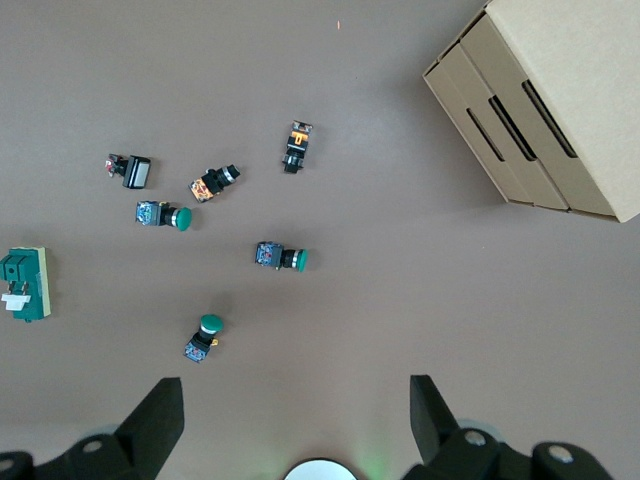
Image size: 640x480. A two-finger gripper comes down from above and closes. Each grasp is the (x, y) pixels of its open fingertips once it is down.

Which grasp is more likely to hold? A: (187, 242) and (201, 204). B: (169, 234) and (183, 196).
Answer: B

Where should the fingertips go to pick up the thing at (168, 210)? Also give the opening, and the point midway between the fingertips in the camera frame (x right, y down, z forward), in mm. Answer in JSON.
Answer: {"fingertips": [[165, 230], [169, 197]], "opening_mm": 54, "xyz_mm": [-251, -45, 625]}

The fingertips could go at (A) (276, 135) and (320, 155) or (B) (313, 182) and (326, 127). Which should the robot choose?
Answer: A

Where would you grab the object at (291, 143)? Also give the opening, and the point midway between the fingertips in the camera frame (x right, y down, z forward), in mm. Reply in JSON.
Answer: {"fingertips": [[281, 144], [312, 153]], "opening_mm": 50, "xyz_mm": [-39, -143, 601]}

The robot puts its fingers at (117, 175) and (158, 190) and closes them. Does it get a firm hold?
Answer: Yes

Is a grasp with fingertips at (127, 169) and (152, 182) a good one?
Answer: Yes

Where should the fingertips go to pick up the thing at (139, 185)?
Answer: [[135, 197], [142, 147]]

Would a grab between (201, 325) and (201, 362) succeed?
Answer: No

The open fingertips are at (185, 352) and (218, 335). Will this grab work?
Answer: No

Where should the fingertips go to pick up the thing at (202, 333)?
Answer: [[195, 321], [221, 349]]

